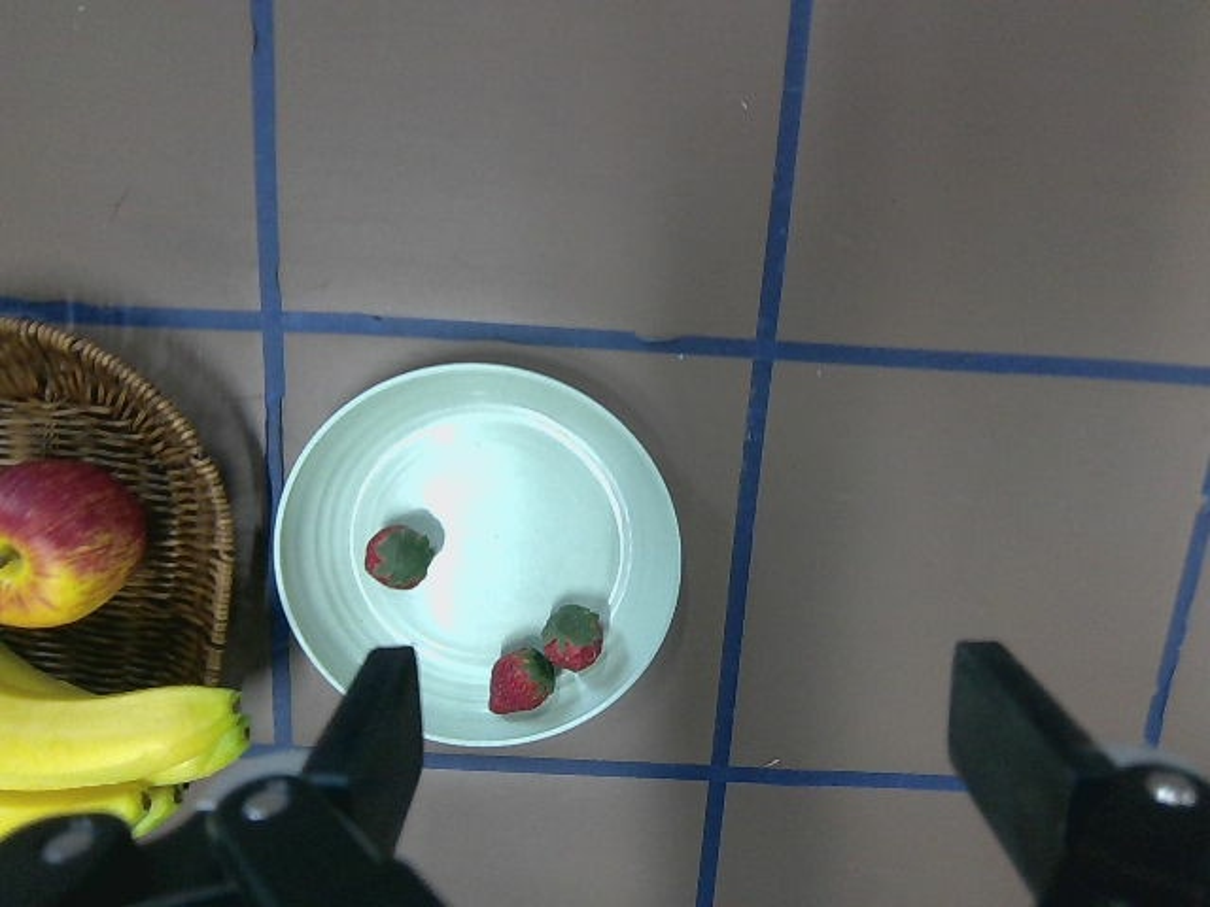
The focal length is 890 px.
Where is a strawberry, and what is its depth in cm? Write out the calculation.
Pixel: (522, 675)
Opposite edges: (490, 680), (553, 680)
Size in pixels = 553 − 490 = 63 px
Physical size ≈ 3.1 cm
Distance from the camera = focal length × physical size ÷ size in pixels = 890 × 3.1 ÷ 63 = 43.8 cm
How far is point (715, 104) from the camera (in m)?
0.405
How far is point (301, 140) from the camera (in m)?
0.405
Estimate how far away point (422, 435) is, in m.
0.429
